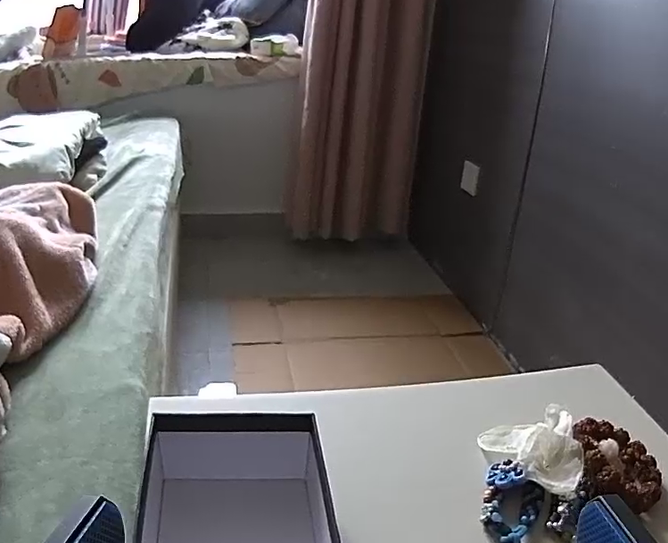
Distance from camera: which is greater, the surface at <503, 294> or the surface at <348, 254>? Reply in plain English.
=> The surface at <348, 254> is further away.
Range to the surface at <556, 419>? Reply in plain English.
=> Somewhere near 0.41 metres.
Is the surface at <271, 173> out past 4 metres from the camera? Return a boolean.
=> False
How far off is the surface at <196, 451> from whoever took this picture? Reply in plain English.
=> Roughly 0.33 metres from the viewpoint.
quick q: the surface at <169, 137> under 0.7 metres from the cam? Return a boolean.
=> False
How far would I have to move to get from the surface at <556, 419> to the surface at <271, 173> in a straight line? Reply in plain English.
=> About 1.60 metres, straight-line.
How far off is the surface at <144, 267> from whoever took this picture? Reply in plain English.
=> I'd estimate 0.68 metres.
